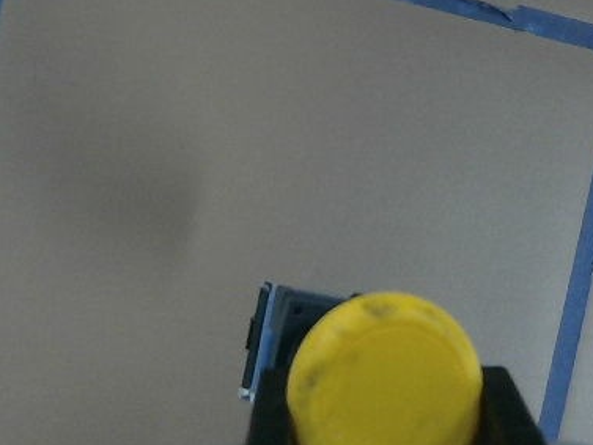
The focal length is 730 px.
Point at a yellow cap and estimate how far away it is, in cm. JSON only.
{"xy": [386, 376], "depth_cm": 14.0}
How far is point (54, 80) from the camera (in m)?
0.251
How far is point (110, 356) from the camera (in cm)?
26.1
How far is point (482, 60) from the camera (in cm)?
28.5
